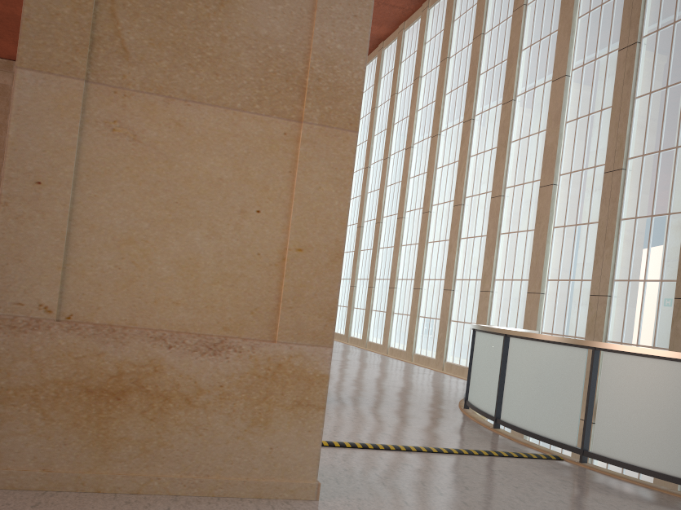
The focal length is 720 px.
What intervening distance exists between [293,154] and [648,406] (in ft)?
19.4

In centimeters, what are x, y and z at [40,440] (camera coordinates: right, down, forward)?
(-256, 158, 607)

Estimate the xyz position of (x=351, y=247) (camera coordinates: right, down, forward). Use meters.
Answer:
(0.70, -0.45, 43.80)

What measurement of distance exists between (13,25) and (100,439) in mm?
48904

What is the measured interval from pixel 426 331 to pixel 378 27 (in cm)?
1868

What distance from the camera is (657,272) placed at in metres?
18.1

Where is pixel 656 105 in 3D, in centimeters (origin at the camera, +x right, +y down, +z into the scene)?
(829, -392, 1919)

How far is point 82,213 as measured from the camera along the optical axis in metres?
6.26

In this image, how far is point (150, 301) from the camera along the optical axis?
21.0ft

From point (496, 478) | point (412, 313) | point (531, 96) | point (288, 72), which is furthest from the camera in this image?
point (412, 313)

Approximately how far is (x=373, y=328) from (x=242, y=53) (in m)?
31.8

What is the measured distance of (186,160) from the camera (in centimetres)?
653

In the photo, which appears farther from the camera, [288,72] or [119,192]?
[288,72]

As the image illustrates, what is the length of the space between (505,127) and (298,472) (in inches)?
872

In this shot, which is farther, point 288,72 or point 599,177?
point 599,177

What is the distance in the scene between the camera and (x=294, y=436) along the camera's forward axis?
669cm

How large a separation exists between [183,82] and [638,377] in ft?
22.7

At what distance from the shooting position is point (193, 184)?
654cm

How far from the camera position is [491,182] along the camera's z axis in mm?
27515

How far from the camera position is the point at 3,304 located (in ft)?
19.8

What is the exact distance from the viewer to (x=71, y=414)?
615cm

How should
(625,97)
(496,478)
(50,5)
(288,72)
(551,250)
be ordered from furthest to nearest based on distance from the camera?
(551,250) > (625,97) > (496,478) > (288,72) > (50,5)

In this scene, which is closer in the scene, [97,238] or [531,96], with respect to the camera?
[97,238]
